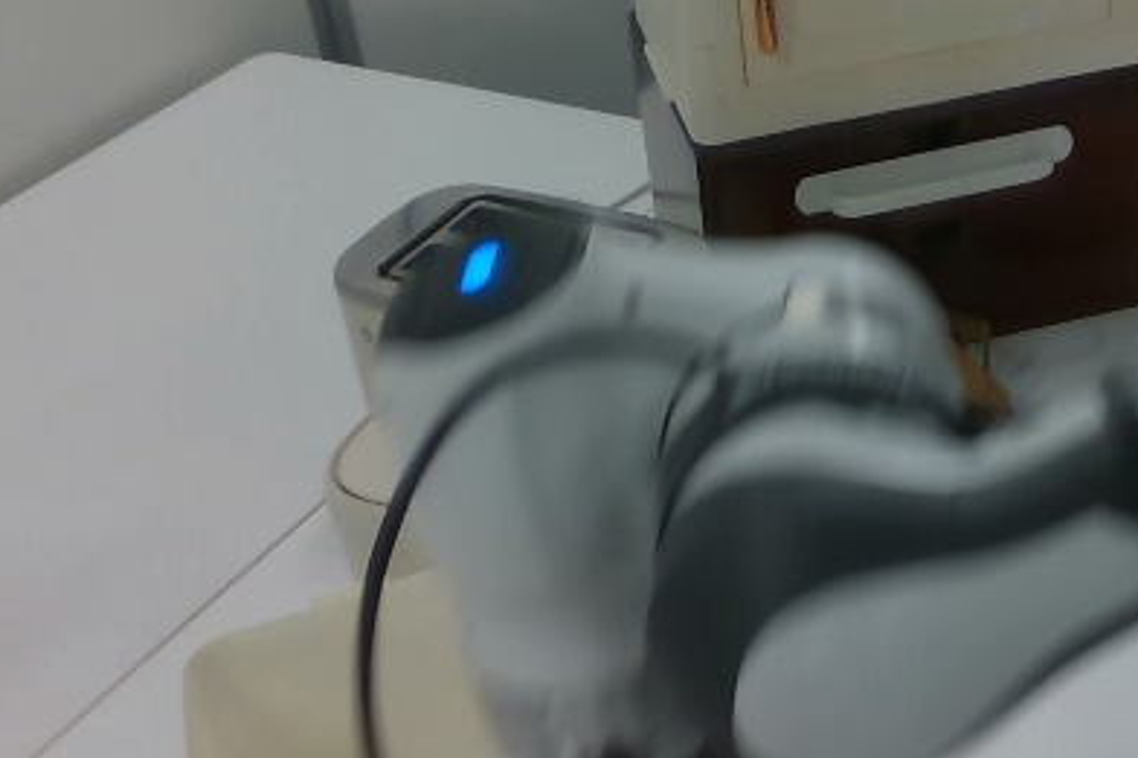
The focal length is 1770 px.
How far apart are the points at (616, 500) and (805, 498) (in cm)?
9.6
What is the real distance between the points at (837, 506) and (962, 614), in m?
0.041
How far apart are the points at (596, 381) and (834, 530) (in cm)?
10.1
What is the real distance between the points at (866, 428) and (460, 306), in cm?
12.3
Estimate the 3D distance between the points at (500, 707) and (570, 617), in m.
0.054
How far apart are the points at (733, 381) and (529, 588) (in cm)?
9.3
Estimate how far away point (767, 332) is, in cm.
51.9
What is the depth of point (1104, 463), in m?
0.441
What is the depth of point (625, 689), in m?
0.559
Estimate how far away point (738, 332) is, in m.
0.525
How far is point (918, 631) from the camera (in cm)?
44.2
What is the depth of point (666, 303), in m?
0.519
